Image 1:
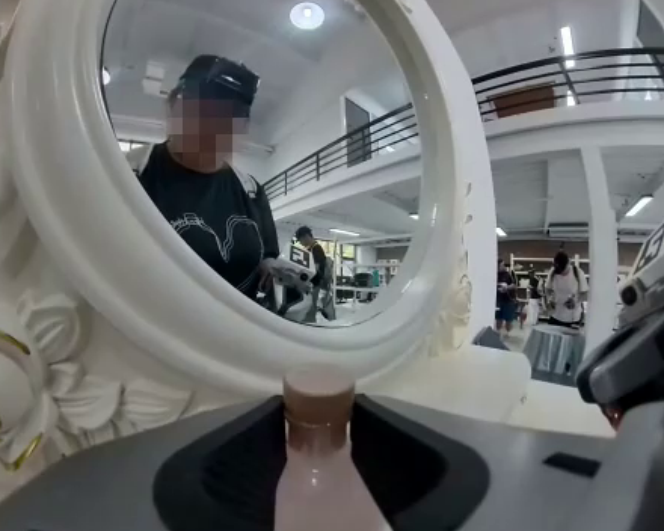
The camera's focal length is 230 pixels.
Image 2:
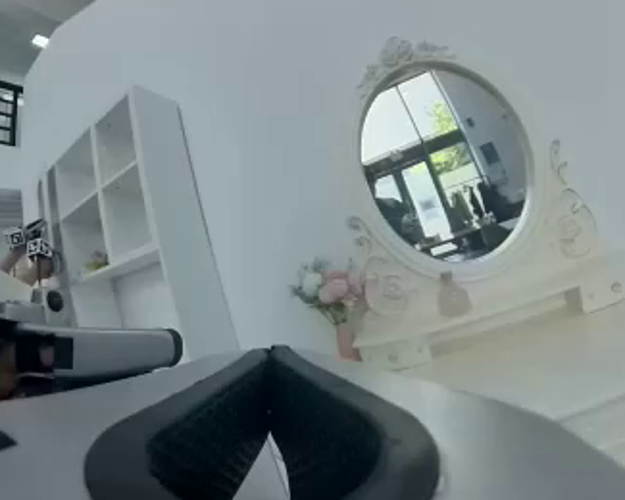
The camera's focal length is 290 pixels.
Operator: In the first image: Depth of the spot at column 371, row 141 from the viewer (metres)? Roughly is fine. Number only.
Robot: 4.08
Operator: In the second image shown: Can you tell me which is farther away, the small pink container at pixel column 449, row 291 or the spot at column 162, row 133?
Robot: spot at column 162, row 133
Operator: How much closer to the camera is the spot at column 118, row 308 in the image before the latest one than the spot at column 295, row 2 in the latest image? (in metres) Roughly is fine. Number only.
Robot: 0.80
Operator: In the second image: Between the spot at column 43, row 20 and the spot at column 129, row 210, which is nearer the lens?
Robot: spot at column 129, row 210
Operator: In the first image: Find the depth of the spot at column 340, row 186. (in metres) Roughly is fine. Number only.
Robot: 4.27
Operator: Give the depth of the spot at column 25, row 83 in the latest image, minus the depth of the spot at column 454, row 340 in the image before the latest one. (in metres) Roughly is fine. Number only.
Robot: 1.49
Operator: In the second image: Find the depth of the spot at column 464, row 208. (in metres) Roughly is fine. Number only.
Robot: 0.79
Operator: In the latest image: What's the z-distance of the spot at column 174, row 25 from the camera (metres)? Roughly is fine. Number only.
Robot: 1.09
